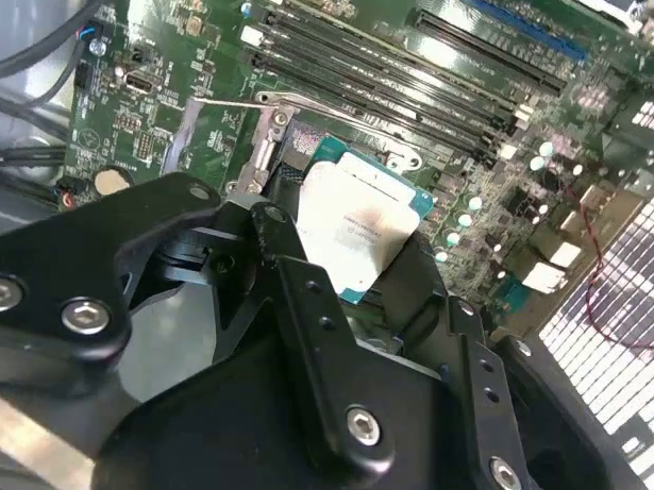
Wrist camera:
Q: How distant is the cpu @ [359, 218] from point [233, 246] in inches? A rough figure will do. Digits only.
A: 2
Q: Using depth, how far is point [441, 414] from point [165, 308] in inches? A rough figure will do. Digits only.
A: 8
Q: depth from camera for the cpu @ [359, 218]
(Unit: inches) A rough figure will do. Digits only.
A: 6
Q: what is distance of point [577, 460] to the camera
(Unit: inches) A rough figure will do. Digits only.
A: 4
Q: Is point [233, 246] more in the foreground than point [80, 332]? Yes or no?
A: No
Q: Tell me which of point [441, 414] and point [199, 199] is more distant from the lens.
A: point [199, 199]
